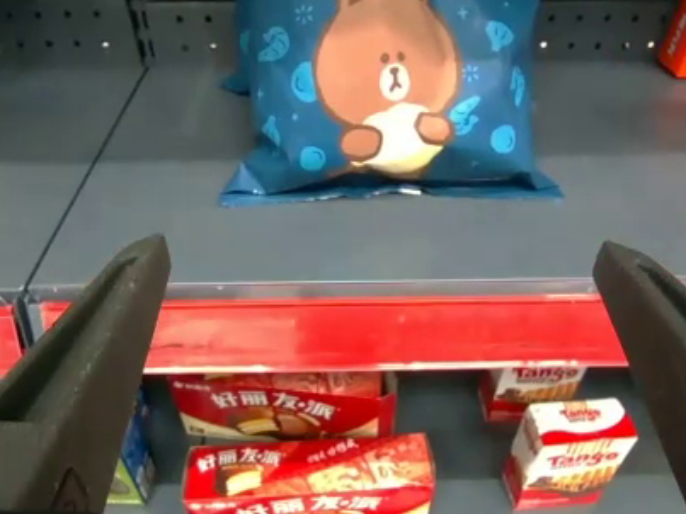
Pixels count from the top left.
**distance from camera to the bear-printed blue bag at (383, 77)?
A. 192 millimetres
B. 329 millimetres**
B

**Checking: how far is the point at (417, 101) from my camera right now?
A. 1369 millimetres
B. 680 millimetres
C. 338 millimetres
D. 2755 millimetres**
C

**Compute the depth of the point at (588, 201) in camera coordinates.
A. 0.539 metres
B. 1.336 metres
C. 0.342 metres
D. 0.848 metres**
C

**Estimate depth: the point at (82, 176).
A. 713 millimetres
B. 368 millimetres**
B

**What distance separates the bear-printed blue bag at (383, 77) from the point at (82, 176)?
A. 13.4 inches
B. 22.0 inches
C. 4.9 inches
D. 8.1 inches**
D

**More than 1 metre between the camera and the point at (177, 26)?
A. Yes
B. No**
B

